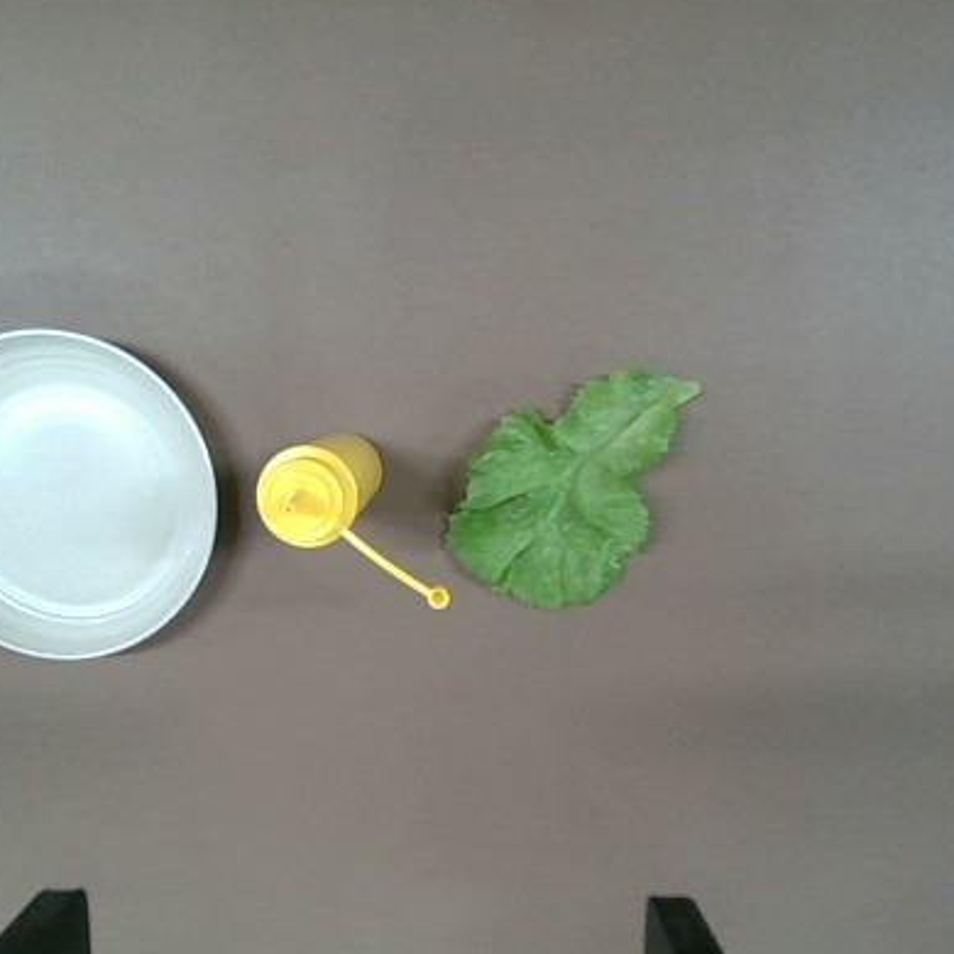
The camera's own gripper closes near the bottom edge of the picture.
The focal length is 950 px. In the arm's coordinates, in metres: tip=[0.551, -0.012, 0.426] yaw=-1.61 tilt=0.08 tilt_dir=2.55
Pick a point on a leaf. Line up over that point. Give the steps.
Leaf: pixel (549, 519)
Where the gripper would land: (444, 542)
Offset right in the image ~ 0.063 m
Offset up in the image ~ 0.014 m
Image right, in the arm's axes = (cos(yaw), sin(yaw)) = (cos(-1.61), sin(-1.61)) = (-0.039, -0.999)
Image up, in the arm's axes = (-sin(yaw), cos(yaw)) = (0.999, -0.039)
Move = offset right * image right + offset up * image up = 0.063 * (-0.039, -0.999) + 0.014 * (0.999, -0.039) = (0.012, -0.063) m
Goal = tip + move = (0.551, -0.012) + (0.012, -0.063) = (0.563, -0.075) m
Length of the move = sqrt(0.012**2 + (-0.063)**2) = 0.064 m
Lined up to begin with (within 0.02 m)? 0.064 >= 0.02, so no
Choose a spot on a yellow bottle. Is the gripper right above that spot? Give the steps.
Yellow bottle: pixel (316, 485)
Where the gripper would land: (444, 542)
Offset right in the image ~ -0.054 m
Offset up in the image ~ 0.050 m
Image right, in the arm's axes = (cos(yaw), sin(yaw)) = (cos(-1.61), sin(-1.61)) = (-0.039, -0.999)
Image up, in the arm's axes = (-sin(yaw), cos(yaw)) = (0.999, -0.039)
Move = offset right * image right + offset up * image up = -0.054 * (-0.039, -0.999) + 0.050 * (0.999, -0.039) = (0.052, 0.052) m
Goal = tip + move = (0.551, -0.012) + (0.052, 0.052) = (0.603, 0.040) m
Length of the move = sqrt(0.052**2 + 0.052**2) = 0.074 m
Lined up (within 0.02 m)? 0.074 >= 0.02, so no
